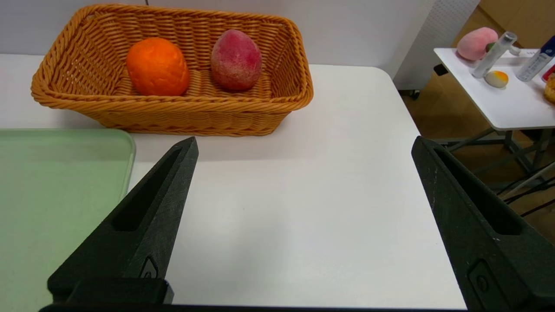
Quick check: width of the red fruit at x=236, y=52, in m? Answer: Roughly 0.068 metres
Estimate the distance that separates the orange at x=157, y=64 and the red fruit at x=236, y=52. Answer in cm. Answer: Roughly 9.9 centimetres
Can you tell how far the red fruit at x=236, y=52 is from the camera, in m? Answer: Roughly 0.371 metres
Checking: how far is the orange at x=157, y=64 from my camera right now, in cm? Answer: Roughly 33.9 centimetres
